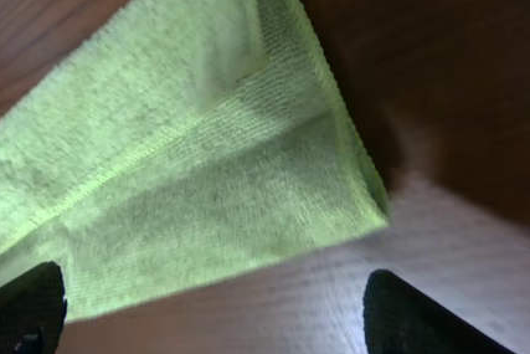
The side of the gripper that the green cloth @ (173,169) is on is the left.
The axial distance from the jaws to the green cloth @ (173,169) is 78 millimetres.
